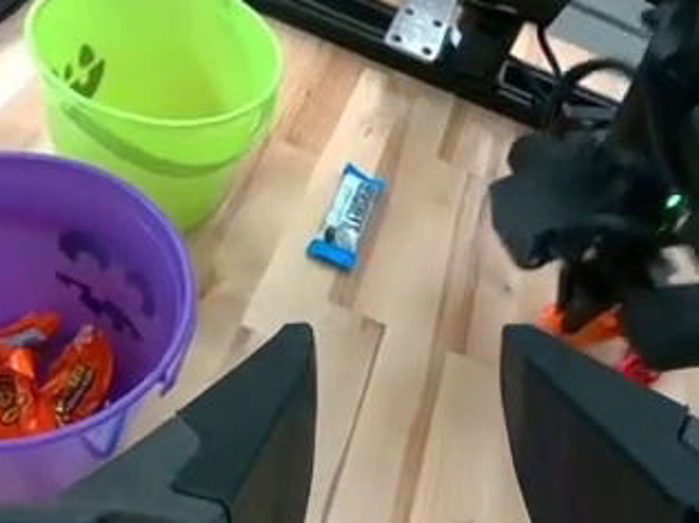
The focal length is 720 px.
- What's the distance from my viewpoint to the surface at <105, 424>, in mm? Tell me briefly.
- Roughly 274 millimeters.
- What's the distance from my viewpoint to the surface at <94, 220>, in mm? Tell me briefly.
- Roughly 353 millimeters.
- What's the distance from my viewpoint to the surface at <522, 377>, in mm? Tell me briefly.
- Roughly 95 millimeters.
